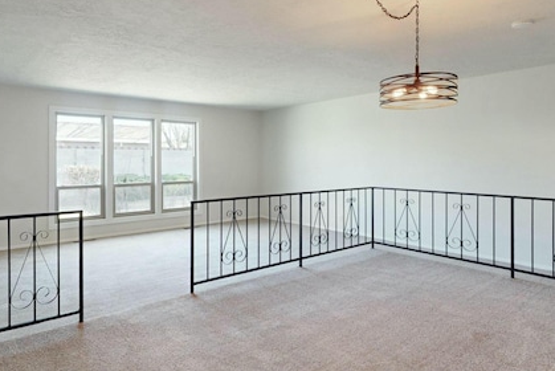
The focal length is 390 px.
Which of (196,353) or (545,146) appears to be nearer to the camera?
(196,353)

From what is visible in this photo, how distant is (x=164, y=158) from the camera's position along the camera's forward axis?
24.1 feet

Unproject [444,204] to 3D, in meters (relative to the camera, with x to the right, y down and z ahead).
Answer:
(2.43, 0.26, 6.12)

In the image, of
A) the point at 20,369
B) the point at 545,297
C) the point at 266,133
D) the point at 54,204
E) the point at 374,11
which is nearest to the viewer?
the point at 20,369

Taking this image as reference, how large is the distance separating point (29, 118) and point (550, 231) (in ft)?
24.0

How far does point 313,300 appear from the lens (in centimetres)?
378

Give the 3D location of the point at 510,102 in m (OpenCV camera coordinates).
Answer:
(3.00, -1.10, 5.39)

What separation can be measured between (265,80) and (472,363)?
4.02 m

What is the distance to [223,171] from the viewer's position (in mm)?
8216

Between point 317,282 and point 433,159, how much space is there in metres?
3.02

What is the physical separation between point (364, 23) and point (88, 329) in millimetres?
3335

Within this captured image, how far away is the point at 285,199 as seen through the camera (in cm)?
850

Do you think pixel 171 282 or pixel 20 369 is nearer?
pixel 20 369

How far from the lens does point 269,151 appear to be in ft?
28.6

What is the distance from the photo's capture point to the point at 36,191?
5742 millimetres

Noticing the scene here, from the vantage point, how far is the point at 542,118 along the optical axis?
517 cm

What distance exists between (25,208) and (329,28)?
515cm

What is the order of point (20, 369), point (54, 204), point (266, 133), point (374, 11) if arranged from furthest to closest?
point (266, 133) → point (54, 204) → point (374, 11) → point (20, 369)

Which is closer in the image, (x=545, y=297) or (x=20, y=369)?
(x=20, y=369)

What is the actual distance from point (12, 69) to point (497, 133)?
20.7 ft

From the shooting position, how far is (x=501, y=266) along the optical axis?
15.5 feet

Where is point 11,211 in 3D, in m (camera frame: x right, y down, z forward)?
(-4.01, 0.39, 5.53)

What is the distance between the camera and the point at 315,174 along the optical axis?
25.7 ft
